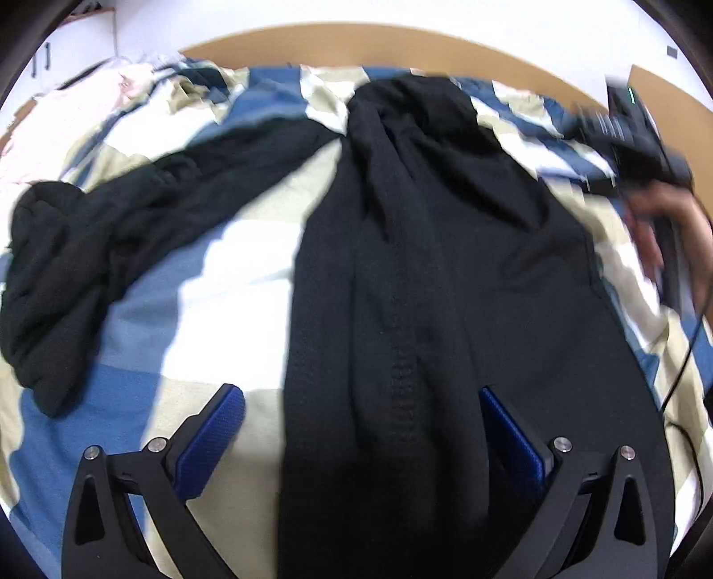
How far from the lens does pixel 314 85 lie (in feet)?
1.430

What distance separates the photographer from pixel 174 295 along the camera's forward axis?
133 mm

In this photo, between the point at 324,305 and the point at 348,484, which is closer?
the point at 348,484

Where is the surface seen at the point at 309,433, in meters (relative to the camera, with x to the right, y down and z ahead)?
(-0.019, 0.051, 0.099)

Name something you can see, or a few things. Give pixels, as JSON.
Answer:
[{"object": "black garment", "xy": [424, 267]}, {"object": "brown board", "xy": [356, 45]}, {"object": "thin cable", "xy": [682, 369]}]

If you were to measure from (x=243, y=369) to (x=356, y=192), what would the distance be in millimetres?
142

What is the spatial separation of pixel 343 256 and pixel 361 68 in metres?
0.782

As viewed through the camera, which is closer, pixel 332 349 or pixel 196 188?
pixel 332 349

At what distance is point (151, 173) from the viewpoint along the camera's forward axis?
0.162 metres

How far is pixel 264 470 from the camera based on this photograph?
9.0cm

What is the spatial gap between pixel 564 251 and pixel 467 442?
173 mm

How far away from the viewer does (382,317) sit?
128mm

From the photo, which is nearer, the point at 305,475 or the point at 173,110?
the point at 305,475

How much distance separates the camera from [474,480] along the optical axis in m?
0.078

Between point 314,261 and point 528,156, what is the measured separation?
16.63 inches

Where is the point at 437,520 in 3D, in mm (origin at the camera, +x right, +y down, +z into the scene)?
(29, 79, 74)

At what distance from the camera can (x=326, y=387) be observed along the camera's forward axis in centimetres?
11.0

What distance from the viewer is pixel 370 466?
0.300 feet
